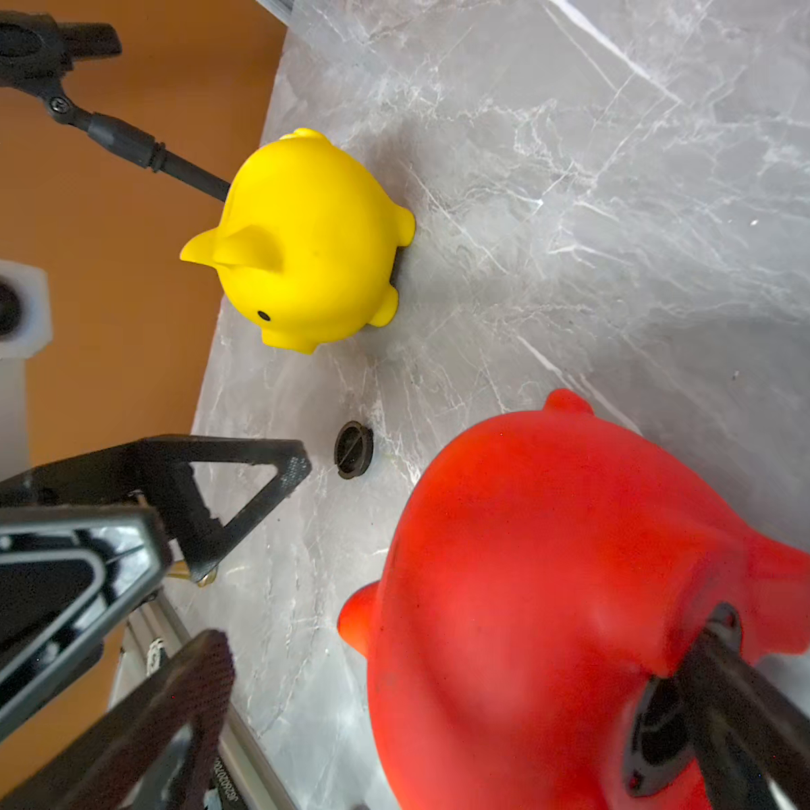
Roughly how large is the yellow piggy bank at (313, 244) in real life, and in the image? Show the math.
Real size ≈ 10.5 cm
Edges: (245, 316), (375, 181)
Size in pixels = √((375 − 245)² + (316 − 181)²) = 187 px
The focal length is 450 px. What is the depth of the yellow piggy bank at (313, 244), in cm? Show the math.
Depth = focal length × real size / size in pixels = 450 × 10.5 / 187 = 25.3 cm
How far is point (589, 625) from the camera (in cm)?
8.8
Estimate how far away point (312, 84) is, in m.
0.462
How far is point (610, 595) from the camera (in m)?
0.086
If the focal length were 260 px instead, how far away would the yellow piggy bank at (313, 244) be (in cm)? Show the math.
Depth = focal length × real size / size in pixels = 260 × 10.5 / 187 = 14.6 cm
